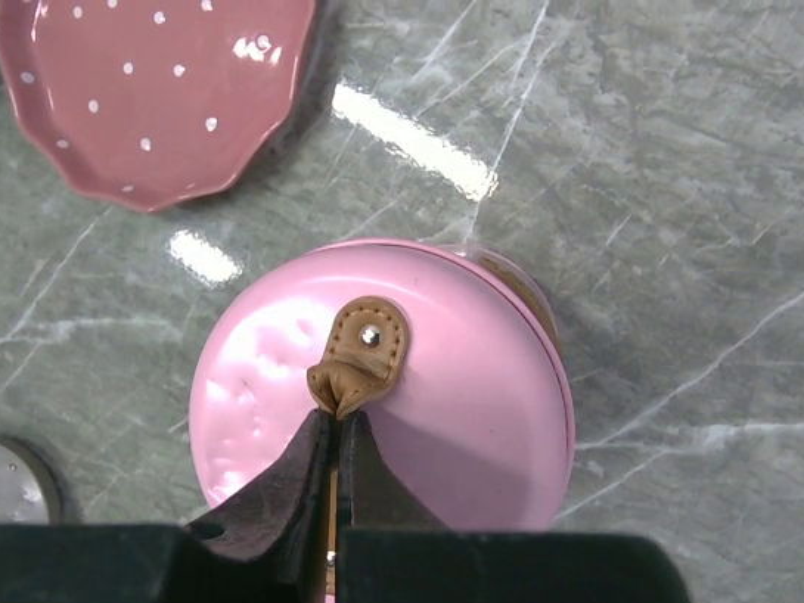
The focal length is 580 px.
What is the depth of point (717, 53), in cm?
24.4
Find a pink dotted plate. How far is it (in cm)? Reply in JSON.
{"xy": [149, 99], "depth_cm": 32.0}
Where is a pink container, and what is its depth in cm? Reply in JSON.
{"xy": [474, 426], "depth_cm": 14.3}
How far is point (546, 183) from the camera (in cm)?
27.5
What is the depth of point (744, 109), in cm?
24.5
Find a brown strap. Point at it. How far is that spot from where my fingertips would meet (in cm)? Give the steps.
Where the fingertips would meet: at (338, 422), depth ≈ 14.9 cm
Brown strap: at (359, 369), depth ≈ 14.2 cm
Forward = object depth − fingertip depth = 14.2 − 14.9 = -0.7 cm
Right of the fingertips ≈ 0.5 cm
Down from the fingertips ≈ -1.4 cm
Distance = √(forward² + right² + down²) = √((-0.7)² + 0.5² + (-1.4)²) = 1.6 cm
